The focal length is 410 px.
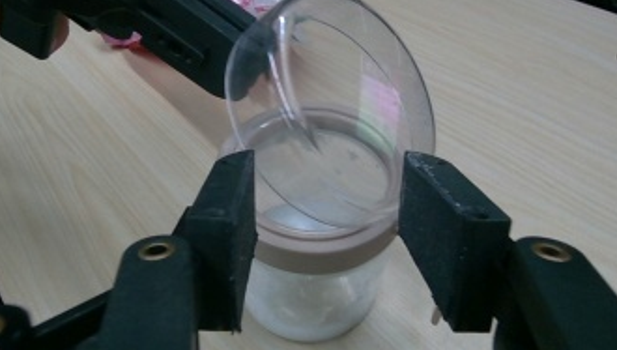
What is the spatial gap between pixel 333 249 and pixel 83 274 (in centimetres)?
16.6

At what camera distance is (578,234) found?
25.7 centimetres

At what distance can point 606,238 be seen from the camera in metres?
0.257

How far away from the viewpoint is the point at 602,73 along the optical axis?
37.3 centimetres

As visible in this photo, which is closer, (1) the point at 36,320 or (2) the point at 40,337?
(2) the point at 40,337

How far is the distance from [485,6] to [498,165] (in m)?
0.251

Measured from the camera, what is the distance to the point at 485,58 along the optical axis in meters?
0.384

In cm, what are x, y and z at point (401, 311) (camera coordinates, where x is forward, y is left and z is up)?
(22.2, -4.9, -7.3)

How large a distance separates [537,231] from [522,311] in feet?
0.725

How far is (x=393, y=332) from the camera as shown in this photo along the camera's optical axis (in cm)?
21.5

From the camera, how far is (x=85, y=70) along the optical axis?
357 mm

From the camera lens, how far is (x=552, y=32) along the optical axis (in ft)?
1.373

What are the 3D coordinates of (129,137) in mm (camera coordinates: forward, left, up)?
(302, 136, 29)

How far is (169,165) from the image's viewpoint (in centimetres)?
28.5

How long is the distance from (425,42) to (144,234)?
0.312 m

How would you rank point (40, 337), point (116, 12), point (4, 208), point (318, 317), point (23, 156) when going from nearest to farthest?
1. point (40, 337)
2. point (116, 12)
3. point (318, 317)
4. point (4, 208)
5. point (23, 156)

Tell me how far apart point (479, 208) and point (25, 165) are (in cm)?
31.1

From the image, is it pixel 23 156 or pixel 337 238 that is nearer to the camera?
pixel 337 238

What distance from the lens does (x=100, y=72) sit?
0.354 m

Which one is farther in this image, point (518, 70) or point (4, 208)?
point (518, 70)

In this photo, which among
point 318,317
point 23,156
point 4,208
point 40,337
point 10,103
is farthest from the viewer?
point 10,103

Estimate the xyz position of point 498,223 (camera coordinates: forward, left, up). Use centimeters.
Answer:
(7.3, -3.3, -0.9)

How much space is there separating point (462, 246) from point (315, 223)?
76 mm
